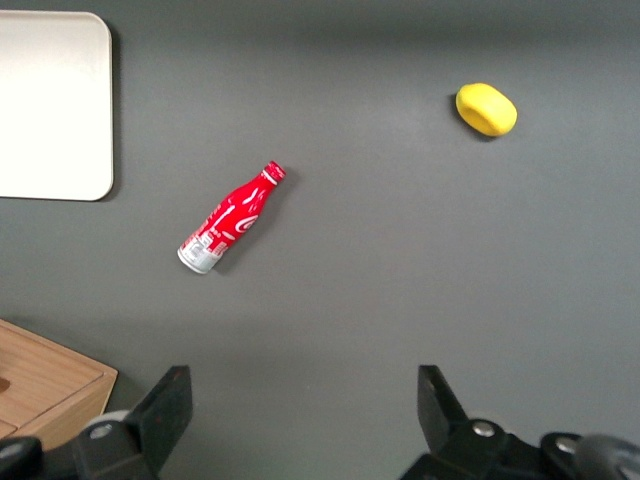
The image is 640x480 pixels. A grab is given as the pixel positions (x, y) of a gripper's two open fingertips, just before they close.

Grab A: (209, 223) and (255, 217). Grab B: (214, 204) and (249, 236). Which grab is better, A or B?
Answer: B

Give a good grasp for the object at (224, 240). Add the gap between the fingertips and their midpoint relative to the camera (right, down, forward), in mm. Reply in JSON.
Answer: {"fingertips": [[217, 198], [254, 232]], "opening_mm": 72, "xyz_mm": [-126, -36, 552]}

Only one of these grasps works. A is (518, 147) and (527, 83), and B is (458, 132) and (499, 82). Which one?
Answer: B

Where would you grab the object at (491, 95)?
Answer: [[481, 144], [487, 80]]

